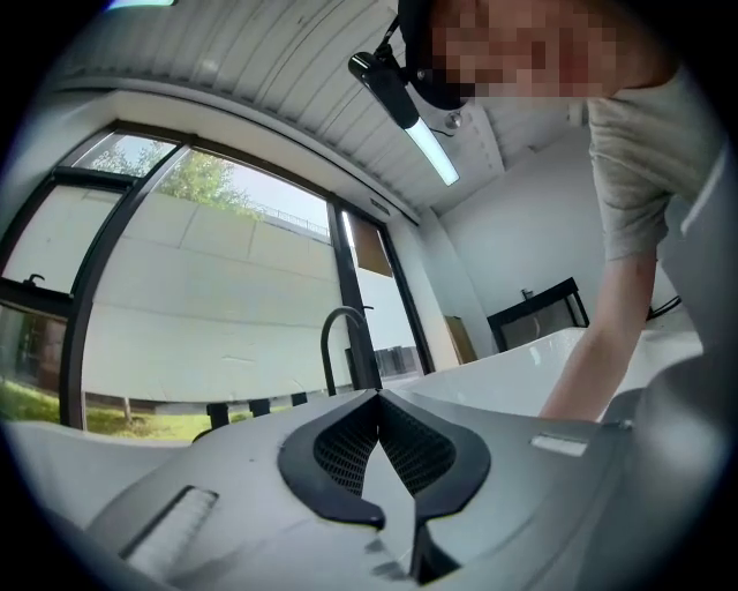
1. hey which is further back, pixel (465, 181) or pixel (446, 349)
pixel (465, 181)
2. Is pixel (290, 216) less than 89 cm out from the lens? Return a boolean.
false
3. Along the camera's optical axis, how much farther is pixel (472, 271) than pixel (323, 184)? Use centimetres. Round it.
47 cm
